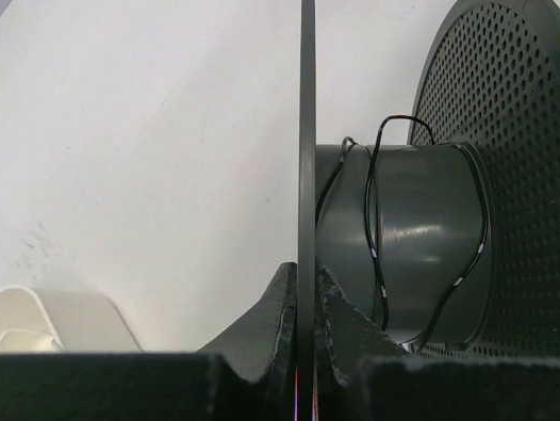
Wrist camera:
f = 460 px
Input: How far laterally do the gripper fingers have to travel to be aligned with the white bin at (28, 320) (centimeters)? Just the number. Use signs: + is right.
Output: -22.0
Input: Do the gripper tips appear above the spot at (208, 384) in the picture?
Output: yes
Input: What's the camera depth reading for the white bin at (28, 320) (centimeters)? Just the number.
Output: 35.2
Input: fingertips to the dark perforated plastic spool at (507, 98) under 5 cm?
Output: no
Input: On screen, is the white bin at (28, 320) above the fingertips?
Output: no
